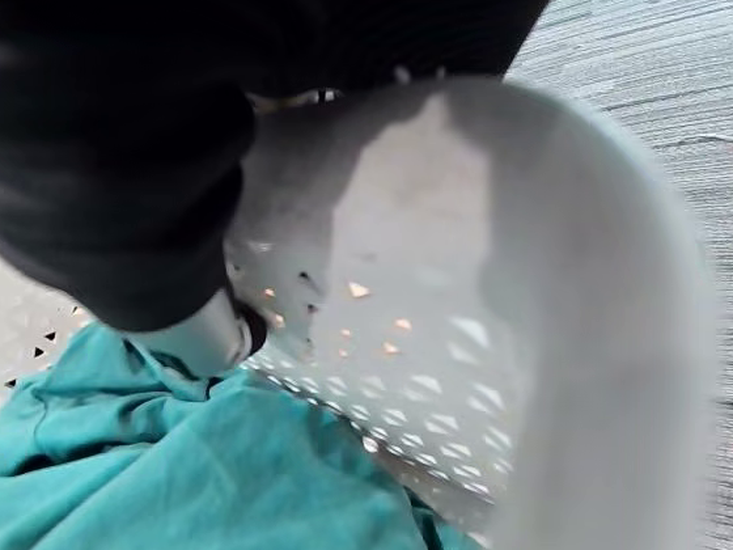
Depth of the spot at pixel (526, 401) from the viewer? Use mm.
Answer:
About 69 millimeters.
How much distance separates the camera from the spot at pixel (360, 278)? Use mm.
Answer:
About 81 millimeters.
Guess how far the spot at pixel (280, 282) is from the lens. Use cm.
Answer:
About 9.8 centimeters.
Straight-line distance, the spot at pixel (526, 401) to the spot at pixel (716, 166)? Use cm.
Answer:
About 74.5 centimeters.
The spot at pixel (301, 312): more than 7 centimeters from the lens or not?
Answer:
Yes.
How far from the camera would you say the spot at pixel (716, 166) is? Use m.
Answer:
About 0.619 meters.
